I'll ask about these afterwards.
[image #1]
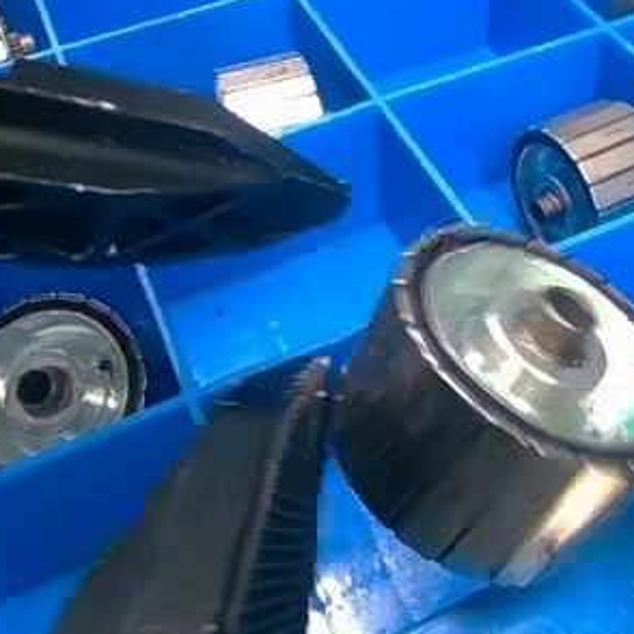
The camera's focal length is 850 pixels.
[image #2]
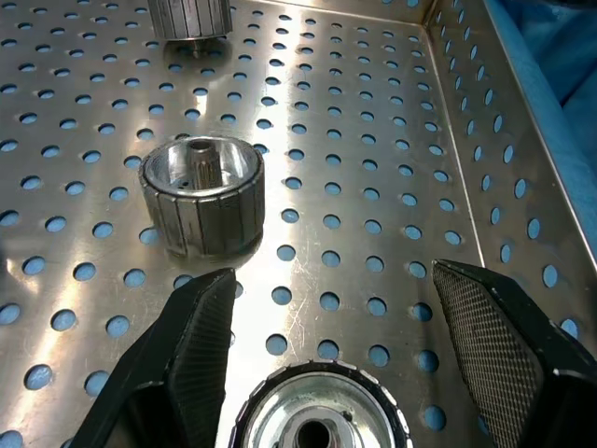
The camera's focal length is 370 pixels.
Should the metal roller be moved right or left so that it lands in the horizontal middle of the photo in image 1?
Left
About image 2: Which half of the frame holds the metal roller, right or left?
Left
